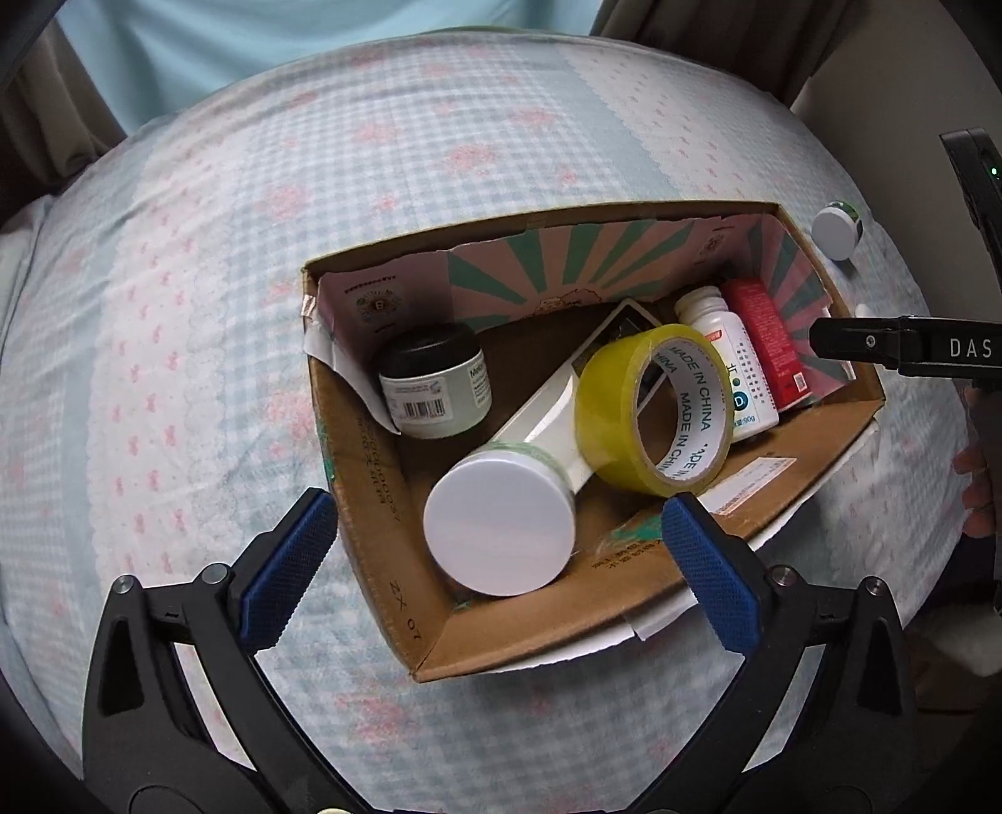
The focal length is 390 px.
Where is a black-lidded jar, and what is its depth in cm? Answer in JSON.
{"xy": [433, 382], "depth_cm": 18.4}
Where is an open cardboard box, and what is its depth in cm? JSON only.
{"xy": [376, 564], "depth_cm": 12.2}
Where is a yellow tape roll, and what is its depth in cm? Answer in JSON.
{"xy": [652, 407], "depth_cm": 23.7}
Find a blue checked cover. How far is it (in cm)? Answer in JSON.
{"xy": [314, 188], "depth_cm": 27.7}
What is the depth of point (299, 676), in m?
0.157
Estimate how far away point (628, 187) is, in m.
0.313
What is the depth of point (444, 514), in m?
0.160
